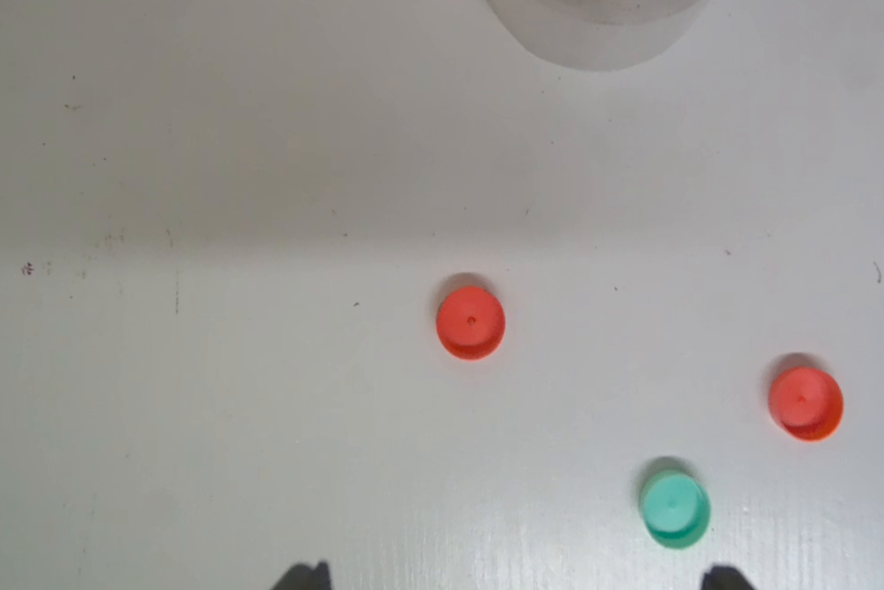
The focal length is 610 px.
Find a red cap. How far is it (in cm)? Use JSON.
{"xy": [473, 318], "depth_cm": 23.4}
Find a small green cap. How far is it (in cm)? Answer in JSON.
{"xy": [672, 499], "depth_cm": 23.4}
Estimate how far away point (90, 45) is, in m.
0.24
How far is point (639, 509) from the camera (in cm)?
23.6
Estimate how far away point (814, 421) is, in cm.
23.6
